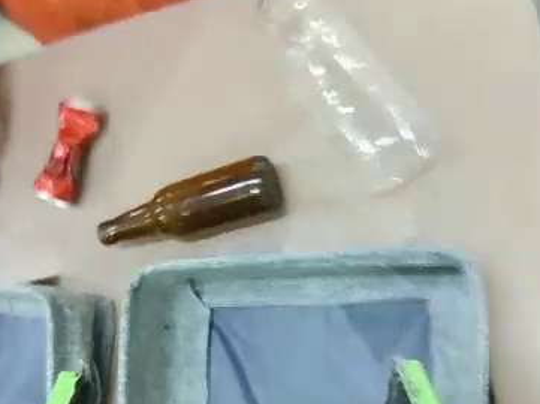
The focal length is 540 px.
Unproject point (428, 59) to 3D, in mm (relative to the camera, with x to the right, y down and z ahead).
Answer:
(152, -137, 492)

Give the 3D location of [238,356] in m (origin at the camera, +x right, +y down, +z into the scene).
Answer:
(-0.028, 0.141, 0.478)

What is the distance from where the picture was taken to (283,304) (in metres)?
0.474

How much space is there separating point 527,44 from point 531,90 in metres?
0.049

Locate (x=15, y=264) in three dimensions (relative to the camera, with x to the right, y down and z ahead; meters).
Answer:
(-0.315, 0.075, 0.617)

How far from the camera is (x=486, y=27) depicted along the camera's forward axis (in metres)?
0.478

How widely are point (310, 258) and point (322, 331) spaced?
0.095 metres

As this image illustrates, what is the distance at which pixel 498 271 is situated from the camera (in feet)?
1.383

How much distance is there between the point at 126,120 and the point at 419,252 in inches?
15.17

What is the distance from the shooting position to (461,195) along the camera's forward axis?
450 mm

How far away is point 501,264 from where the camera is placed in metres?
0.423

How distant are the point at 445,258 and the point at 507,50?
233 millimetres

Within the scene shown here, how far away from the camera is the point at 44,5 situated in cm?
69.3

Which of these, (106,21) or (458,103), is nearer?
(458,103)

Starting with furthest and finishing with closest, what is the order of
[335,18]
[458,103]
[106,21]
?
[106,21] > [335,18] > [458,103]

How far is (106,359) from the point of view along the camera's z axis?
1.712 ft

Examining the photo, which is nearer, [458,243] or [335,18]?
[458,243]

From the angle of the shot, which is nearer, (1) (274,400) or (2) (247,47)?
(1) (274,400)

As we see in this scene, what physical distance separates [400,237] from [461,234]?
0.054m

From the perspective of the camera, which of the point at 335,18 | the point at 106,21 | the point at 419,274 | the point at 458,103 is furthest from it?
the point at 106,21

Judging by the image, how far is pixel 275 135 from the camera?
1.740ft

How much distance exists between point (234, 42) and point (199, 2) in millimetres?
86

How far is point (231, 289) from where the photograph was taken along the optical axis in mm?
492
